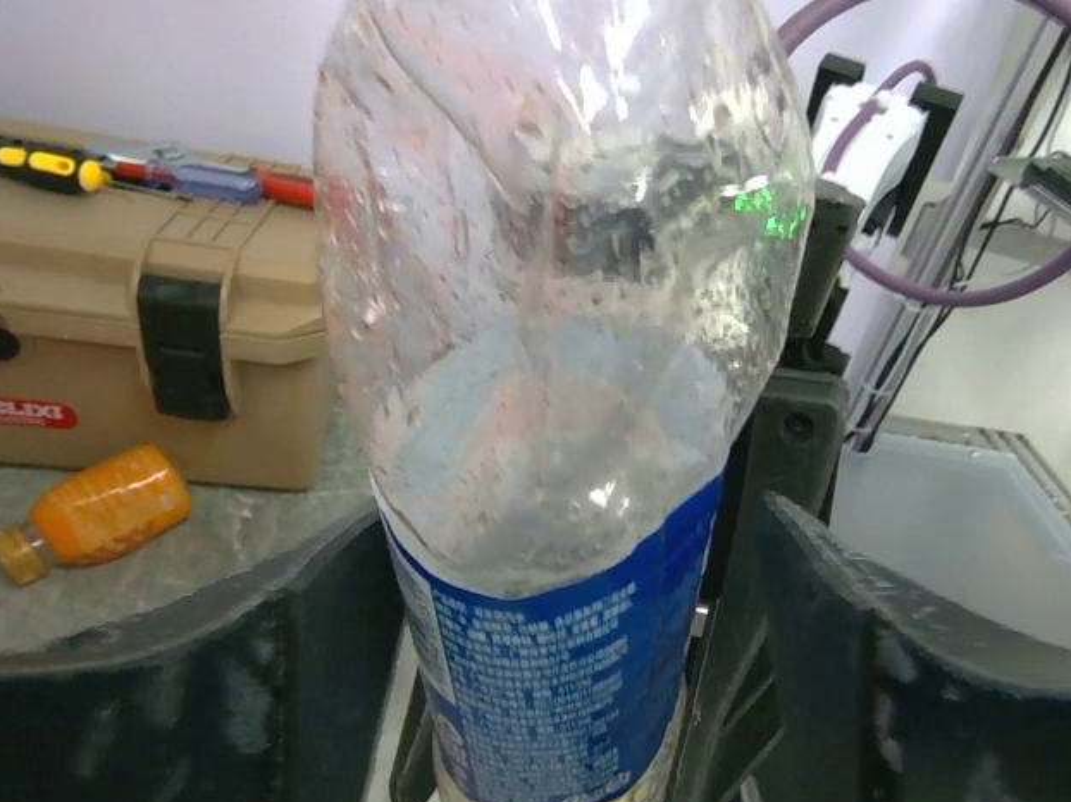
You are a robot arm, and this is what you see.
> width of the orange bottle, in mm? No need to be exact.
63
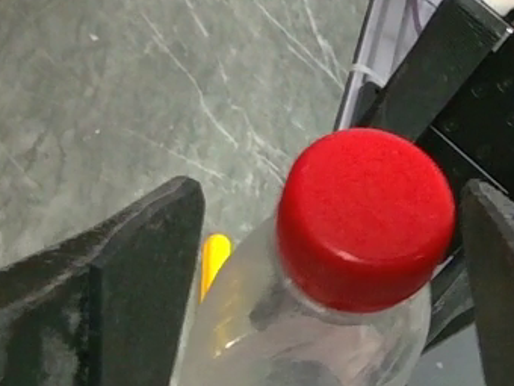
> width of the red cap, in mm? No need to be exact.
30
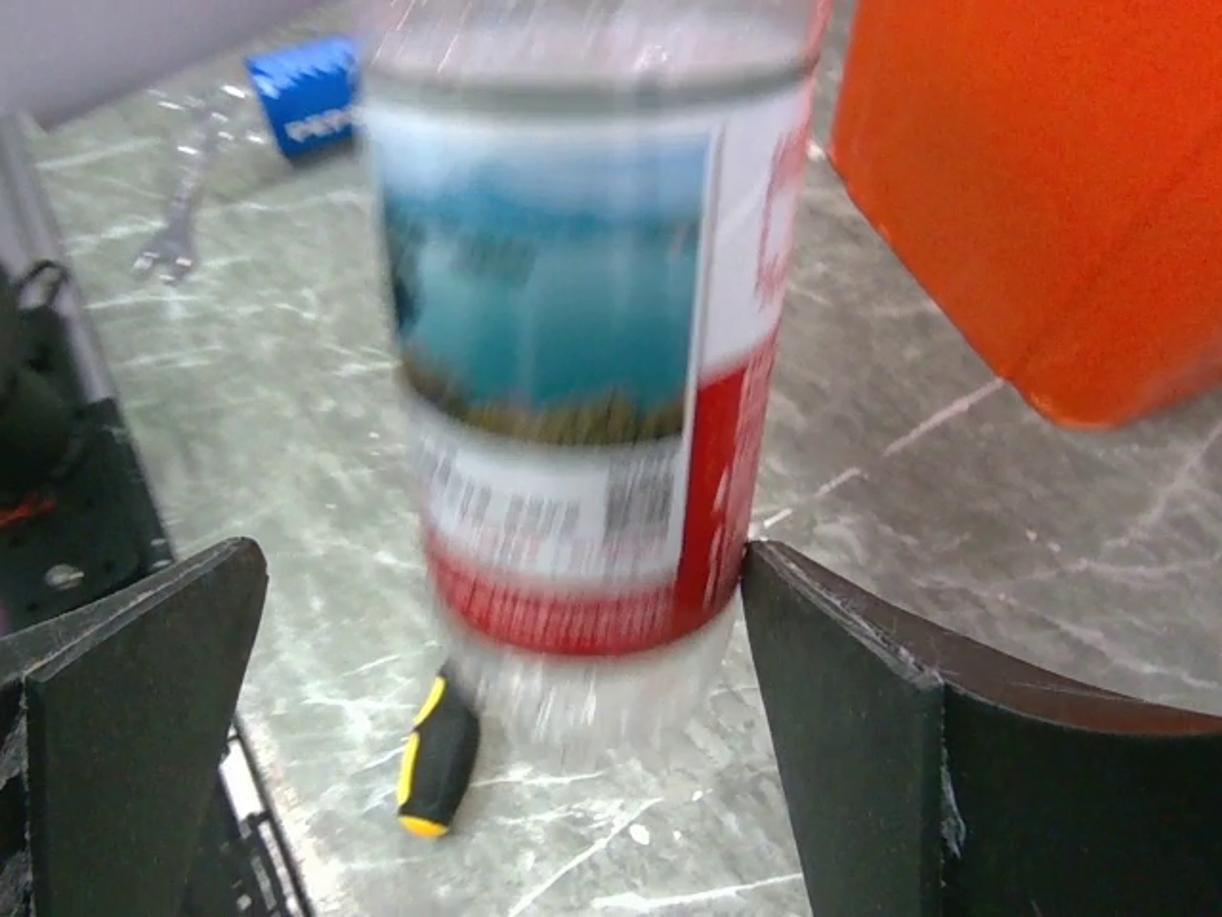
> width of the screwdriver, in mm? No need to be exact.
28
